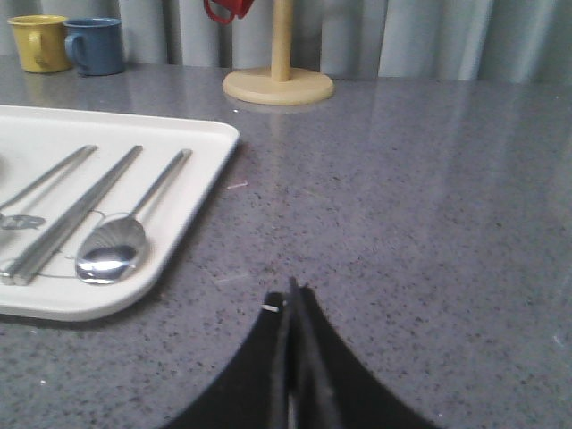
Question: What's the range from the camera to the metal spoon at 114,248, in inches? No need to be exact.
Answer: 10 inches, roughly.

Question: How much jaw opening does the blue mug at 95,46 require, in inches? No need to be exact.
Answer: It measures about 3 inches.

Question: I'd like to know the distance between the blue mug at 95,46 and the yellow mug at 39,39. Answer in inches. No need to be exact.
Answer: Just about 3 inches.

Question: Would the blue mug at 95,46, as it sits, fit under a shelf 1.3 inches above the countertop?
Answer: no

